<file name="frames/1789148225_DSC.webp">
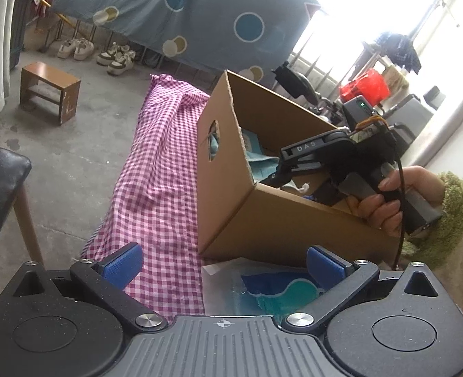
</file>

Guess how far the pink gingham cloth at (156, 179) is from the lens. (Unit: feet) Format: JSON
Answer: {"value_ft": 1.0}
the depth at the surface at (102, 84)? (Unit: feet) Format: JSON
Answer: {"value_ft": 4.0}
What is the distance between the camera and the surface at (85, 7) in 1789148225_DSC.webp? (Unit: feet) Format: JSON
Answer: {"value_ft": 3.9}
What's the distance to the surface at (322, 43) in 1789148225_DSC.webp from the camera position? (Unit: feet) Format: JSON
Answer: {"value_ft": 5.1}
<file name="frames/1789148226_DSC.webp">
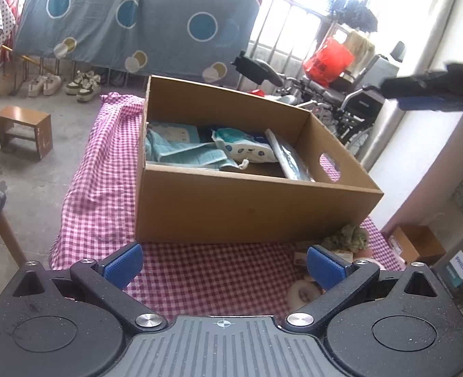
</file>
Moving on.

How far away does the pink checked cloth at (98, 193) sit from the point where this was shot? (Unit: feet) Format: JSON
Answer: {"value_ft": 1.0}
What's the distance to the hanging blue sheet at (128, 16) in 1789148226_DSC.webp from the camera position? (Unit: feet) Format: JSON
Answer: {"value_ft": 4.2}
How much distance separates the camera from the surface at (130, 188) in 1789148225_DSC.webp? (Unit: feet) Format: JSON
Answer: {"value_ft": 0.9}
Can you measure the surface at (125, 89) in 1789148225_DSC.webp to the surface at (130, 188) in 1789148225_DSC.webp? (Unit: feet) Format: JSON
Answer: {"value_ft": 4.1}
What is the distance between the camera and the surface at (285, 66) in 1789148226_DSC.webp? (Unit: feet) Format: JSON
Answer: {"value_ft": 5.9}
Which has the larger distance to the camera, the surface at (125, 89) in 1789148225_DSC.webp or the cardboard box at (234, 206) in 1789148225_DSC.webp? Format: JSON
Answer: {"value": "surface at (125, 89) in 1789148225_DSC.webp"}
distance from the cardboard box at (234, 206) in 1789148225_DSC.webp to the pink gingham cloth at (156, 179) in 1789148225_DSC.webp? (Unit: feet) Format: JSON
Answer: {"value_ft": 0.4}
